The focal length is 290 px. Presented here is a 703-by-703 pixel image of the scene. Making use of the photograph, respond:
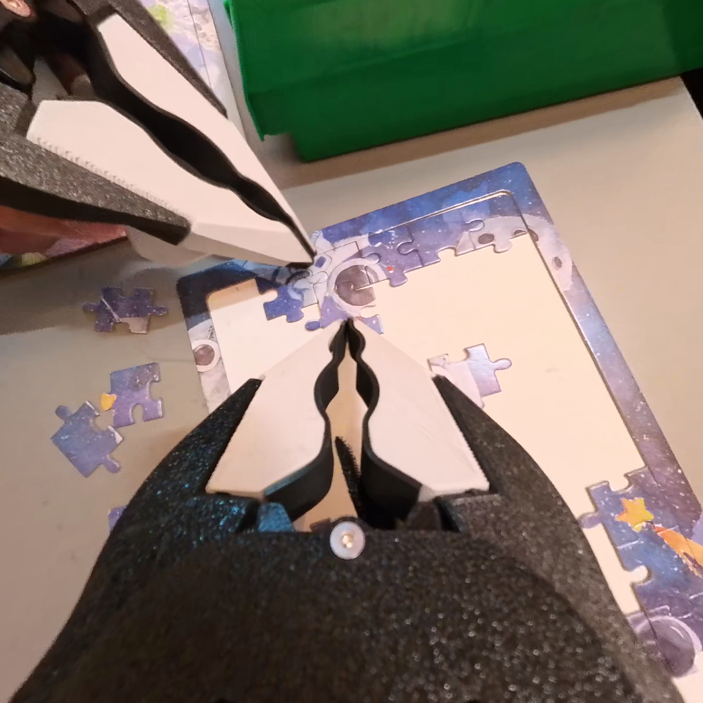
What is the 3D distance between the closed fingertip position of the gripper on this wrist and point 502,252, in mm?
97

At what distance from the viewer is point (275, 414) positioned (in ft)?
0.27

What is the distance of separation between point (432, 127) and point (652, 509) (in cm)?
23.4

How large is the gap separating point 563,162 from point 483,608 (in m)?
0.23

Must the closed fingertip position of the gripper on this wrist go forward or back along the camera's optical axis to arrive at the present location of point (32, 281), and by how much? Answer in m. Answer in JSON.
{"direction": "forward", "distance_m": 0.027}

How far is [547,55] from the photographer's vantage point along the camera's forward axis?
5.78 inches

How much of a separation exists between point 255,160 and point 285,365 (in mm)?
95

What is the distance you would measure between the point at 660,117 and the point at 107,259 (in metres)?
0.34

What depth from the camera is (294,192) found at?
18.1 centimetres

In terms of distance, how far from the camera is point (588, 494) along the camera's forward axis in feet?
0.47

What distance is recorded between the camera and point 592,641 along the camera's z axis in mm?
41

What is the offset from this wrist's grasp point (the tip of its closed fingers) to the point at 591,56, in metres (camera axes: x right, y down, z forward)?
(0.125, -0.137, 0.000)

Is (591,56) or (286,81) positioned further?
(591,56)

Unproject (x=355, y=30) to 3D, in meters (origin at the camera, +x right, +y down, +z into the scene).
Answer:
(0.002, -0.128, 0.117)

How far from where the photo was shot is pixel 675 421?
0.483 feet

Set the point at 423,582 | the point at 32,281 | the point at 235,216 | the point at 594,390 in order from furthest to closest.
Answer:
1. the point at 32,281
2. the point at 594,390
3. the point at 235,216
4. the point at 423,582

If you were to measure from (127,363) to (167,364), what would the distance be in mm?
23

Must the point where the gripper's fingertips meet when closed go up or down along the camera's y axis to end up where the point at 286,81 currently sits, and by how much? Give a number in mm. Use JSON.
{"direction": "up", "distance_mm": 105}

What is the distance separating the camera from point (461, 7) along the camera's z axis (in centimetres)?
11.8

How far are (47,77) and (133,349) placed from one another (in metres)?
0.12

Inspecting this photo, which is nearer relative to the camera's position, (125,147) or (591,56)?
(125,147)

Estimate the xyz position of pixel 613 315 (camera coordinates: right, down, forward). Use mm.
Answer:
(140, -20, 158)

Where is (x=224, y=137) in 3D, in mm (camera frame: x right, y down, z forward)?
(-51, -87, 119)

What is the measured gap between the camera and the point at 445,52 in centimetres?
13.4

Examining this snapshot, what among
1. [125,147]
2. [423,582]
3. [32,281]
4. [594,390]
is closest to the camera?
[423,582]

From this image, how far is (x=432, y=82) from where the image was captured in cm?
14.7

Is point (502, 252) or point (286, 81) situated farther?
point (502, 252)
